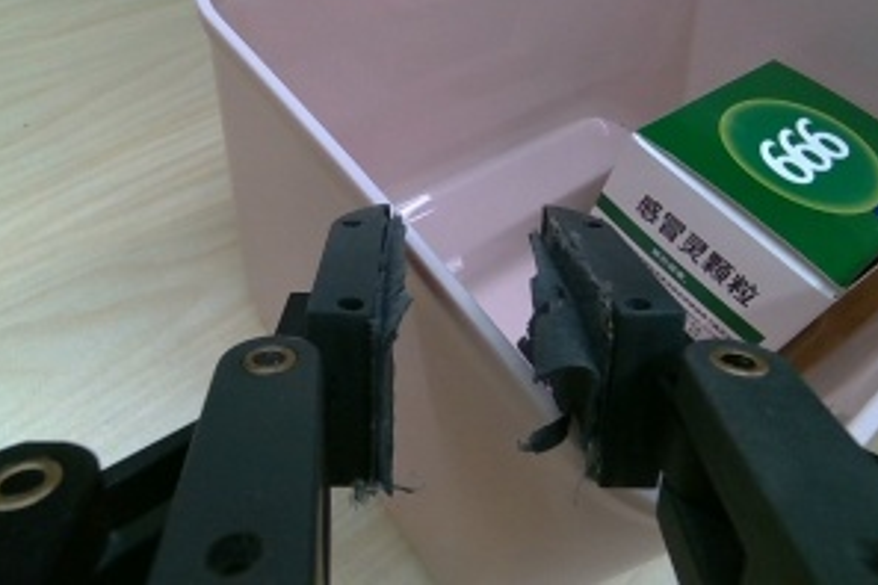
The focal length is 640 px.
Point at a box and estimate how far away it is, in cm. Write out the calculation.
Pixel: (767, 193)
Edges: (689, 103), (852, 286)
Apparent span = sqrt((852 - 689)^2 + (286 - 103)^2) = 245 px
Real span ≈ 7.7 cm
Depth = focal length * real span / apparent span = 640 * 7.7 / 245 = 20.1 cm
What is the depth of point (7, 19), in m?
0.32
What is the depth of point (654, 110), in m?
0.31
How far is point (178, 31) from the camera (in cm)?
33.4
